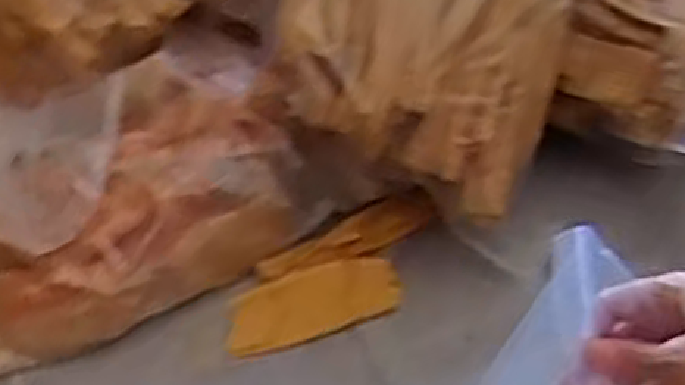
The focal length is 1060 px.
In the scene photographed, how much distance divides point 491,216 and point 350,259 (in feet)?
0.48

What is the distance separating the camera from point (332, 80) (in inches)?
39.78

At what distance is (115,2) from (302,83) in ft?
0.69

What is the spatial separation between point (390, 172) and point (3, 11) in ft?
1.35

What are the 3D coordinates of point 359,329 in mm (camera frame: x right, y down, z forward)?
(17, 133, 1035)

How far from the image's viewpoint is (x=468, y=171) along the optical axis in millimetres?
1048

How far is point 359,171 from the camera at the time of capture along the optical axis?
106.9cm

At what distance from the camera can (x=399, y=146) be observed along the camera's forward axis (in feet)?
3.38

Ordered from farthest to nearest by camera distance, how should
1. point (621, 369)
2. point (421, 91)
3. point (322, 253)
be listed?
point (322, 253)
point (421, 91)
point (621, 369)

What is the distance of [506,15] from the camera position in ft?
3.49

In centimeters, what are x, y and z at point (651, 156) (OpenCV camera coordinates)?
(32.2, -3.7, 108.7)

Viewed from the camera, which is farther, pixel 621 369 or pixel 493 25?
pixel 493 25

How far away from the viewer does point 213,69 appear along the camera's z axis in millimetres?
1095

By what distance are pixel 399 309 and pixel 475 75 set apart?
24.0 cm

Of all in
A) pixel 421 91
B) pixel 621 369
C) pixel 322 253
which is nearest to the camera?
pixel 621 369

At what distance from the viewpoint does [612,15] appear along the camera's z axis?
109.8cm

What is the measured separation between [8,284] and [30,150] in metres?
0.14

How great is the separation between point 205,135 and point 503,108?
0.30 m

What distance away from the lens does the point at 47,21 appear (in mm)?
1052

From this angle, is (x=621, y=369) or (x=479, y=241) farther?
(x=479, y=241)

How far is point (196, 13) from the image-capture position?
1181 millimetres

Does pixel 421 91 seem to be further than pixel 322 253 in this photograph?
No

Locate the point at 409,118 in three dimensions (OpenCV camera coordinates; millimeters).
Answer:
(64, -71, 998)
